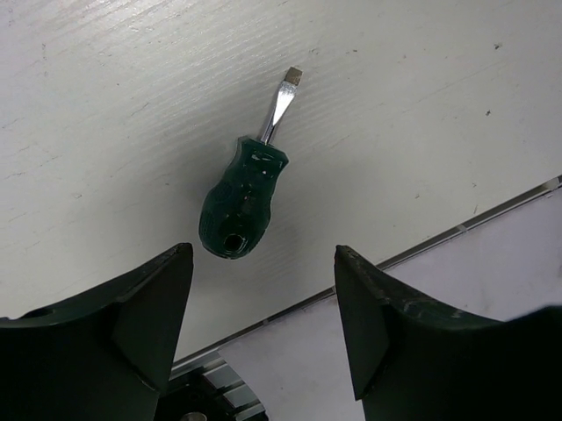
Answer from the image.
The green-handled screwdriver @ 244,200 sideways from the fingers: how far? Reply in plain English. -> It comes to 0.9 cm to the left.
The green-handled screwdriver @ 244,200: how far in front of the fingers, along the direction the hand points? Reply in plain English. -> The green-handled screwdriver @ 244,200: 2.6 cm.
